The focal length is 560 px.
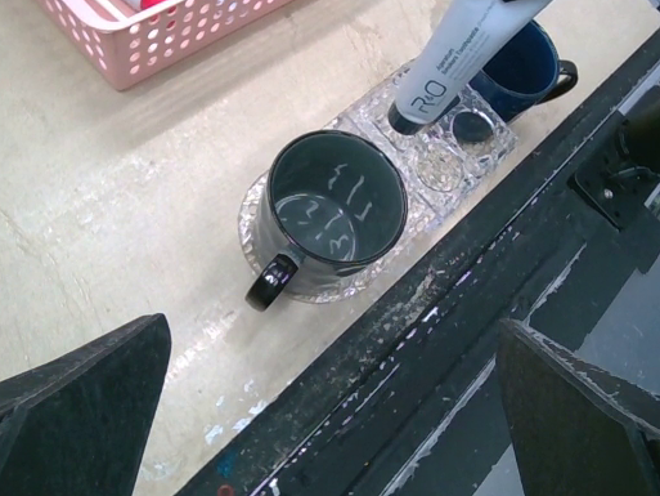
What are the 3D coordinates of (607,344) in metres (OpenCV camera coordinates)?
(0.237, 0.082, 0.462)

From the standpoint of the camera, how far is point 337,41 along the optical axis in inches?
19.57

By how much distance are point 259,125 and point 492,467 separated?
12.33 inches

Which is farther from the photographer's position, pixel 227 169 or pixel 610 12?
pixel 610 12

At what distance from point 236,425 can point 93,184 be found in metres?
0.192

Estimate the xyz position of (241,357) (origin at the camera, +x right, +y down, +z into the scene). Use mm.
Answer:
(-60, 74, 383)

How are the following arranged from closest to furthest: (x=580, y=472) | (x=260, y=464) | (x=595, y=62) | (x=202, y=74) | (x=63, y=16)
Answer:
(x=580, y=472), (x=260, y=464), (x=63, y=16), (x=202, y=74), (x=595, y=62)

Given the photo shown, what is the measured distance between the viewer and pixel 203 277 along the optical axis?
393 mm

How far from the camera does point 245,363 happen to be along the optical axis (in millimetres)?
382

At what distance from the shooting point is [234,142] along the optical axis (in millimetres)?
434

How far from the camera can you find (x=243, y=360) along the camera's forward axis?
38.3 centimetres

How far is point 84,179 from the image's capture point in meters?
0.393

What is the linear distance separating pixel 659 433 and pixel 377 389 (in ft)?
1.107

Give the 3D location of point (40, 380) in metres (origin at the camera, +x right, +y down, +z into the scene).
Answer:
(-0.050, 0.023, 0.099)

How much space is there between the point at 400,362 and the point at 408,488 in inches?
3.37

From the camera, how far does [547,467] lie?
0.106 metres

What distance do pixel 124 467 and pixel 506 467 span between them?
0.347 meters

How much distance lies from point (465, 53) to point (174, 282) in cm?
23.9

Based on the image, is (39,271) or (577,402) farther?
(39,271)

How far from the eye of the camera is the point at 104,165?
400 mm

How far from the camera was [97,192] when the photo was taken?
0.392 metres

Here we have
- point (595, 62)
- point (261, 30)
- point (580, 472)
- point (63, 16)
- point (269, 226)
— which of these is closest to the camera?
point (580, 472)
